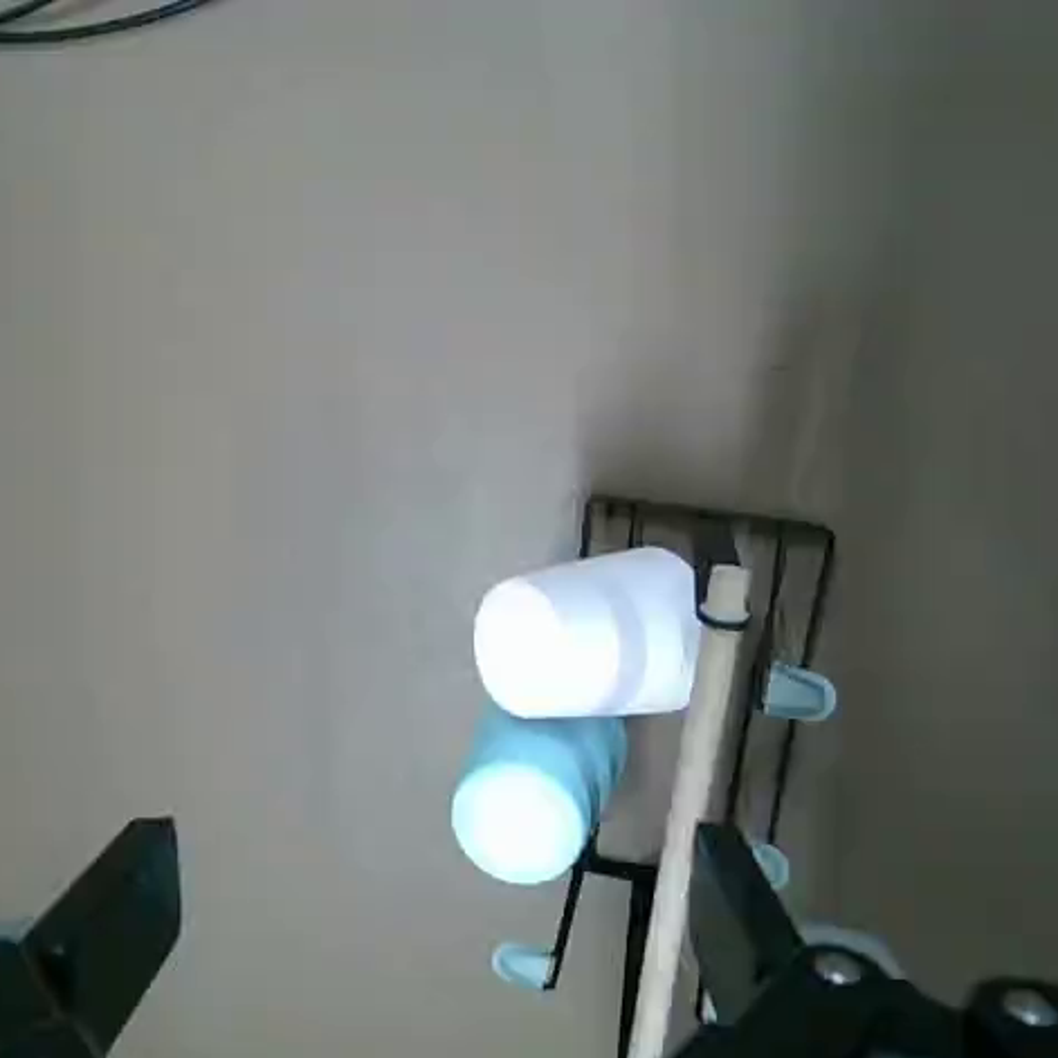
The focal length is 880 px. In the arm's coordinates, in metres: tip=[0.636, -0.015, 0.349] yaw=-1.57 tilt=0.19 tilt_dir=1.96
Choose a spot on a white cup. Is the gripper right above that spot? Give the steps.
White cup: pixel (585, 632)
Going straight down, the gripper lands at: (564, 572)
Error right in the image ≈ 0.010 m
Error up in the image ≈ -0.020 m
Image right, in the arm's axes = (cos(yaw), sin(yaw)) = (cos(-1.57), sin(-1.57)) = (0.001, -1.000)
Image up, in the arm's axes = (-sin(yaw), cos(yaw)) = (1.000, 0.001)
Move = error right × image right + error up × image up = 0.010 × (0.001, -1.000) + (-0.020) × (1.000, 0.001) = (-0.020, -0.010) m
Goal = tip + move = (0.636, -0.015) + (-0.020, -0.010) = (0.616, -0.025) m
Distance to move = √((-0.020)² + (-0.010)²) = 0.022 m
Lined up (within 0.02 m)? 0.022 ≥ 0.02, so no
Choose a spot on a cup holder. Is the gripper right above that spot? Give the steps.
Cup holder: pixel (695, 744)
Going straight down, the gripper lands at: (564, 572)
Error right in the image ≈ 0.054 m
Error up in the image ≈ -0.055 m
Image right, in the arm's axes = (cos(yaw), sin(yaw)) = (cos(-1.57), sin(-1.57)) = (0.001, -1.000)
Image up, in the arm's axes = (-sin(yaw), cos(yaw)) = (1.000, 0.001)
Move = error right × image right + error up × image up = 0.054 × (0.001, -1.000) + (-0.055) × (1.000, 0.001) = (-0.055, -0.054) m
Goal = tip + move = (0.636, -0.015) + (-0.055, -0.054) = (0.581, -0.069) m
Distance to move = √((-0.055)² + (-0.054)²) = 0.077 m
Lined up (within 0.02 m)? 0.077 ≥ 0.02, so no
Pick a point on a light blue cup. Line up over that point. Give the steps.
Light blue cup: pixel (533, 798)
Going straight down, the gripper lands at: (564, 572)
Error right in the image ≈ -0.008 m
Error up in the image ≈ -0.088 m
Image right, in the arm's axes = (cos(yaw), sin(yaw)) = (cos(-1.57), sin(-1.57)) = (0.001, -1.000)
Image up, in the arm's axes = (-sin(yaw), cos(yaw)) = (1.000, 0.001)
Move = error right × image right + error up × image up = -0.008 × (0.001, -1.000) + (-0.088) × (1.000, 0.001) = (-0.088, 0.008) m
Goal = tip + move = (0.636, -0.015) + (-0.088, 0.008) = (0.548, -0.007) m
Distance to move = √((-0.088)² + 0.008²) = 0.088 m
Lined up to begin with (within 0.02 m)? 0.088 ≥ 0.02, so no
